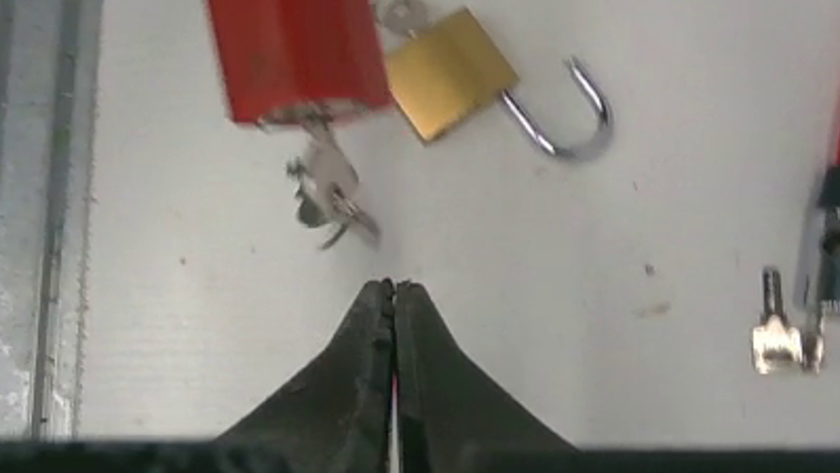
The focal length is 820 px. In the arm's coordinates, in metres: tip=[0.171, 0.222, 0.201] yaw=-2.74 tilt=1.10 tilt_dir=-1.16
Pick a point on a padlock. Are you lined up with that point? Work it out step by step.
Padlock: at (450, 70)
Spot straight below the gripper: (411, 350)
Offset right in the image ≈ 0.016 m
Offset up in the image ≈ 0.112 m
Image right, in the arm's axes = (cos(yaw), sin(yaw)) = (cos(-2.74), sin(-2.74)) = (-0.920, -0.391)
Image up, in the arm's axes = (-sin(yaw), cos(yaw)) = (0.391, -0.920)
Move = offset right * image right + offset up * image up = 0.016 * (-0.920, -0.391) + 0.112 * (0.391, -0.920) = (0.029, -0.109) m
New position = tip + move = (0.171, 0.222) + (0.029, -0.109) = (0.200, 0.113) m
Length of the move = sqrt(0.029^2 + (-0.109)^2) = 0.113 m
Lined up (within 0.02 m)? 0.113 >= 0.02, so no
